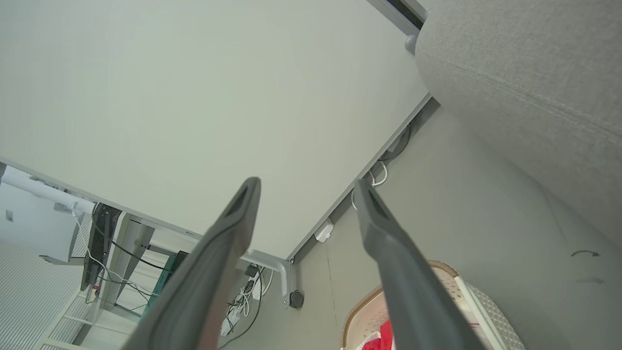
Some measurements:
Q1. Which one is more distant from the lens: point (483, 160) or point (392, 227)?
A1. Point (483, 160) is further.

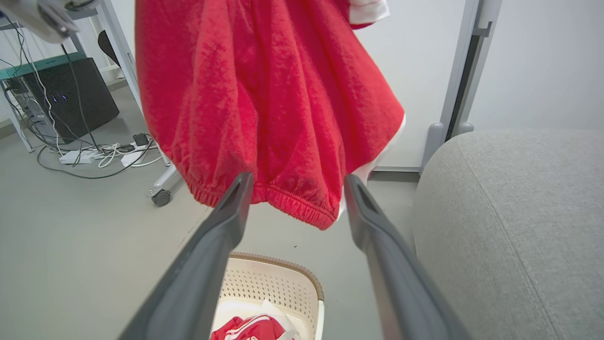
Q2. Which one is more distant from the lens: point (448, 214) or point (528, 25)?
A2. Point (528, 25) is further.

